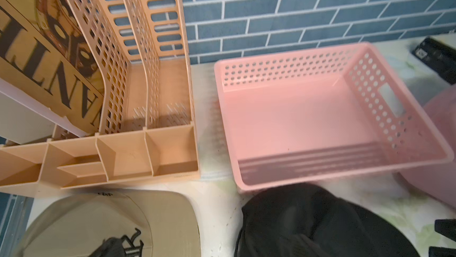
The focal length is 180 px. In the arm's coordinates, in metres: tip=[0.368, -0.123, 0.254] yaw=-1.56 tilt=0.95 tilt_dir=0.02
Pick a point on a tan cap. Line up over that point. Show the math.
Tan cap: pixel (95, 229)
Going straight down, the gripper lands at: (207, 238)
Offset right in the image: about -0.146 m
Offset up in the image: about 0.011 m
Image right, in the arm's axes = (cos(yaw), sin(yaw)) = (cos(-1.56), sin(-1.56)) = (0.011, -1.000)
Image up, in the arm's axes = (-sin(yaw), cos(yaw)) = (1.000, 0.011)
Move = offset right * image right + offset up * image up = -0.146 * (0.011, -1.000) + 0.011 * (1.000, 0.011) = (0.009, 0.146) m
Goal = tip + move = (0.368, -0.123) + (0.009, 0.146) = (0.377, 0.023) m
Distance to move = sqrt(0.009^2 + 0.146^2) = 0.146 m
Already lined up (within 0.02 m)? 0.146 >= 0.02, so no
